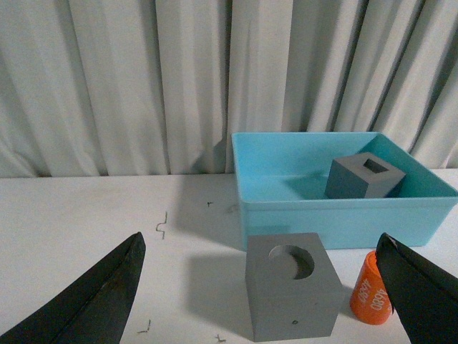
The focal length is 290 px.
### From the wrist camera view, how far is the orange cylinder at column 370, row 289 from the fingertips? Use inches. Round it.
11 inches

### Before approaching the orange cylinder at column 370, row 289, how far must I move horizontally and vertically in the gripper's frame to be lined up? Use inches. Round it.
right by 6 inches, then down by 8 inches

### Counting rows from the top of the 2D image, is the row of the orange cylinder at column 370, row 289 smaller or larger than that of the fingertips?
larger

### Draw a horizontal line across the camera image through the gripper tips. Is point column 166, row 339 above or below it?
below

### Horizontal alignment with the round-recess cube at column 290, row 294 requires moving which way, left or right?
right

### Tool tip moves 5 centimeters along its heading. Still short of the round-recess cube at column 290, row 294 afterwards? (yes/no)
yes

